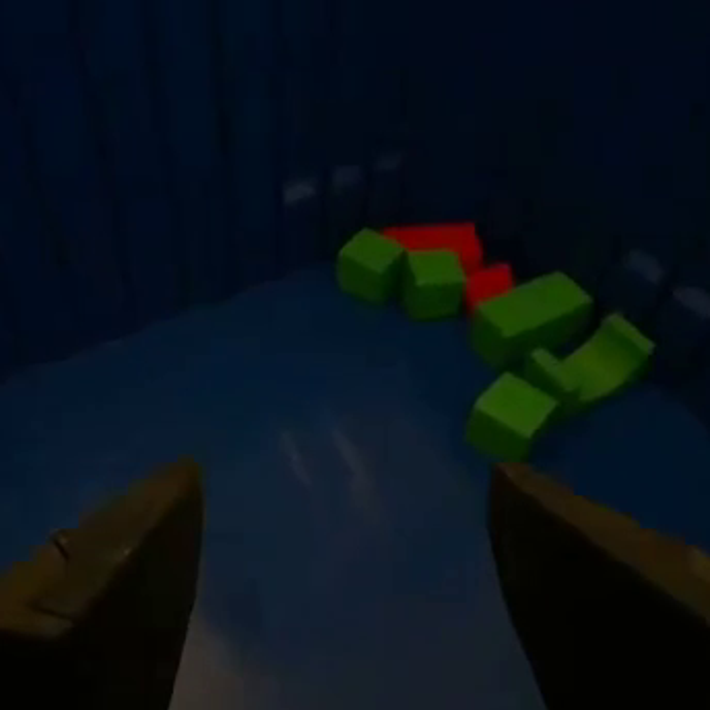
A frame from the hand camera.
<question>If the red block located at (490,281) were nudged slightly leftward in the image, would it get farther sideways from the green block located at (370,256)?</question>
<answer>no</answer>
<question>Put a dot at the midpoint of the green block located at (370,256) and the red block located at (490,281): is the green block located at (370,256) to the dot's right or left?</question>
<answer>left</answer>
